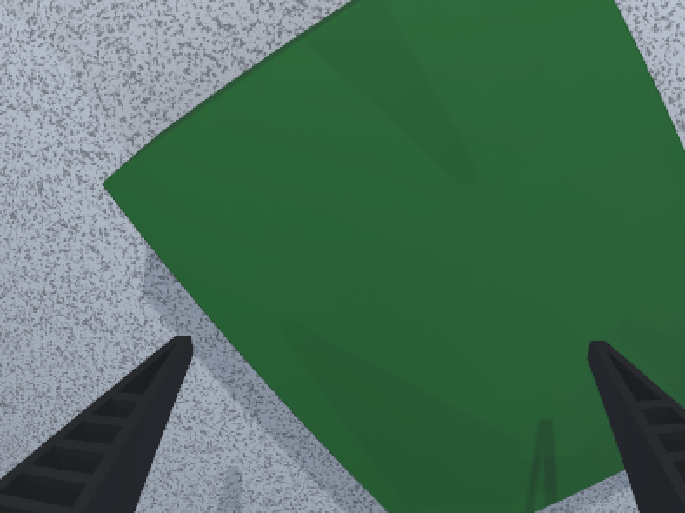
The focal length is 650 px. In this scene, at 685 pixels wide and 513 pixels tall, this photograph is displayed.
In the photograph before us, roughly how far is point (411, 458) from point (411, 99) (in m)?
0.121

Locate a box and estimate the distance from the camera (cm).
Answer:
[454, 230], 17.4 cm

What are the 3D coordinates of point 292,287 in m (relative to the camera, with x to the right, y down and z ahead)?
(-0.014, 0.009, 0.185)

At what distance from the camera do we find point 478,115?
159 millimetres

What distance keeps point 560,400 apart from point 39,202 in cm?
20.3

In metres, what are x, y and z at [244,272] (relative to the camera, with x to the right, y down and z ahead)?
(-0.028, 0.005, 0.183)

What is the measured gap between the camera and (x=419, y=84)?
6.16 inches

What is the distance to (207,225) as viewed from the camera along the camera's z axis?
178mm

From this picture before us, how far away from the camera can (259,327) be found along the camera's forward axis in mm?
192

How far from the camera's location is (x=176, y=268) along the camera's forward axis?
184 millimetres

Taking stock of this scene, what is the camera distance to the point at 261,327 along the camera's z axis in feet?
0.628

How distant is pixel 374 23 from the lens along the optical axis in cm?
15.0

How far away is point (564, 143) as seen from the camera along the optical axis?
0.161 meters
